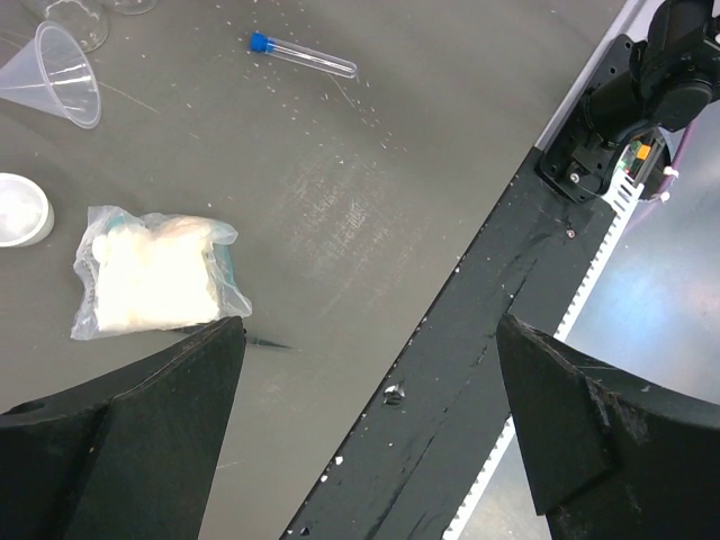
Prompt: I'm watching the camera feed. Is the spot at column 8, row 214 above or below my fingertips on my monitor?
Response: above

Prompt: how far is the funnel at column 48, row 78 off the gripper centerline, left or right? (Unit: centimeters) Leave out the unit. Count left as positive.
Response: 19.6

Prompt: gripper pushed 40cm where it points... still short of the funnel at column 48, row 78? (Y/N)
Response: N

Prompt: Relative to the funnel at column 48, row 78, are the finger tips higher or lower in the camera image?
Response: lower

